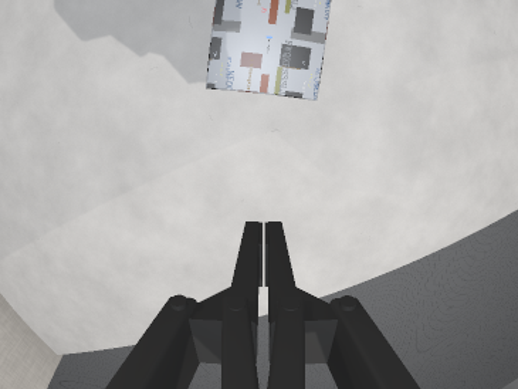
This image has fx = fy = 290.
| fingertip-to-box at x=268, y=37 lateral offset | 3 millimetres to the right. |
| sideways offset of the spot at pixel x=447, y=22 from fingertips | 171 millimetres to the right. |
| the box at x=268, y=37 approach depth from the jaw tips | 71 millimetres. |
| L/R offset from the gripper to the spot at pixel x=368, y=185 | 99 millimetres to the right. |
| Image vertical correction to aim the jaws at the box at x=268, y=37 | Up. |
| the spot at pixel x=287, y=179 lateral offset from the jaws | 21 millimetres to the right. |
